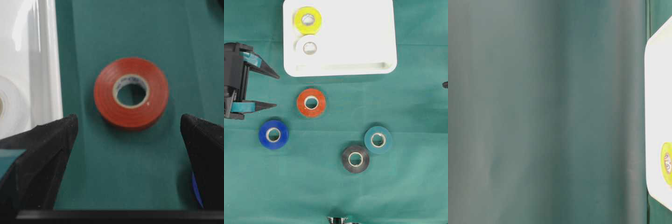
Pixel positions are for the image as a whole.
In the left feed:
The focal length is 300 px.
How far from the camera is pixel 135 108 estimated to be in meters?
0.287

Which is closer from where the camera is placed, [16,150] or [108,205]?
[16,150]

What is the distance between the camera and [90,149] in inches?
11.64

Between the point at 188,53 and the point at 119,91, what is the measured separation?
0.087m

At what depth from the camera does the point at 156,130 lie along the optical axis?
297mm

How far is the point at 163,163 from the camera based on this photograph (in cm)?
28.6

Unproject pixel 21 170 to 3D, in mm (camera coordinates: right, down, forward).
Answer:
(-30, 19, 99)

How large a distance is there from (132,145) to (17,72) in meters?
0.149

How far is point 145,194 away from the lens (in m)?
0.279

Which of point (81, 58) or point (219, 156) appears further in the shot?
point (81, 58)

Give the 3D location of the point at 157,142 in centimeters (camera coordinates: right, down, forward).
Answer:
(4.5, 3.1, 29.3)

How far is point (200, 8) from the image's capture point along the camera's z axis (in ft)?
1.109

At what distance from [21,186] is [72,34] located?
26.4 cm

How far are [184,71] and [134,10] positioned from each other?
9.5 cm

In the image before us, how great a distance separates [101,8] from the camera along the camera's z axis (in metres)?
0.347

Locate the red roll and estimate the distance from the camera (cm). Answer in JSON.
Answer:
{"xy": [131, 92], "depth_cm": 31.1}

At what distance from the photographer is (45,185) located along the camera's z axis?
13.2cm
